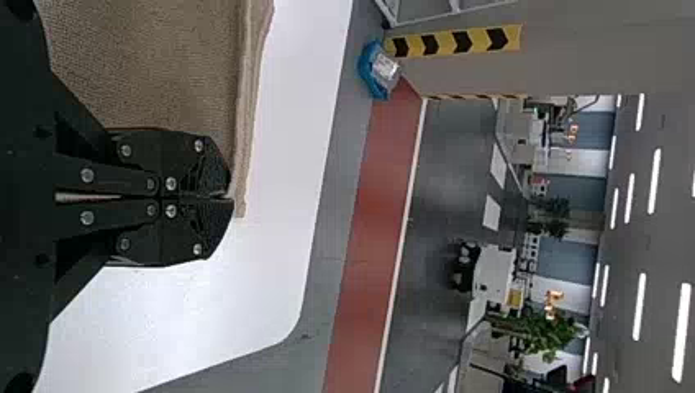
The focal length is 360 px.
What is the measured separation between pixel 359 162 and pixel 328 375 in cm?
132.0

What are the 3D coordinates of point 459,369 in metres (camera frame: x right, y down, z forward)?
(1.713, 2.797, 5.669)

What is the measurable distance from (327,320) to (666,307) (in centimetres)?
586.2

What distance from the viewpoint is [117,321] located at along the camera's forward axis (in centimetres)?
25.5

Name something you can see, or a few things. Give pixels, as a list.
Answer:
- towel (156, 66)

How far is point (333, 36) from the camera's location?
44.5 centimetres

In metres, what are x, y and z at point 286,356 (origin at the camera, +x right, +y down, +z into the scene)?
(-0.334, 0.807, 1.773)

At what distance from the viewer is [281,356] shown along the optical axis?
68.78 inches

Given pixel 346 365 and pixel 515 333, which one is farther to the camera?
pixel 515 333

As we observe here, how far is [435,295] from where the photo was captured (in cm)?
407.6

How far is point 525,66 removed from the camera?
208.2 centimetres

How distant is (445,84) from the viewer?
252.9 centimetres

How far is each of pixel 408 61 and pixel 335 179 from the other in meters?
0.937

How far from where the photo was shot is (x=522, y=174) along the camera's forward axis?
34.641ft

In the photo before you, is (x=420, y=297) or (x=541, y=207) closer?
(x=420, y=297)

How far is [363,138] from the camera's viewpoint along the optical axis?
2199mm

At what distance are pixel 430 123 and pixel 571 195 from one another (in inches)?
461.61

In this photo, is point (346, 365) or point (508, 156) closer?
point (346, 365)
